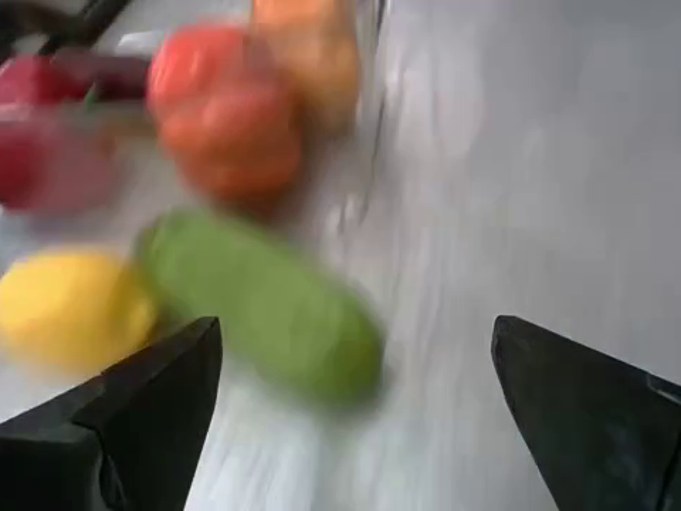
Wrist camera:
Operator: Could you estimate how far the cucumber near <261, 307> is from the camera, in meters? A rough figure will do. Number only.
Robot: 0.16
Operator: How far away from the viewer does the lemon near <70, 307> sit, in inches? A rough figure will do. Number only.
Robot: 7
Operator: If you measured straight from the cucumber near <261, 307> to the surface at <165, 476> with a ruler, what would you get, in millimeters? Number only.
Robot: 86
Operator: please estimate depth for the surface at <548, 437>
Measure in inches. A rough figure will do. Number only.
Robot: 3
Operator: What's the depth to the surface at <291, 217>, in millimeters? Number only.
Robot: 230
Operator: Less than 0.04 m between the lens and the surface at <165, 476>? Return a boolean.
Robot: False
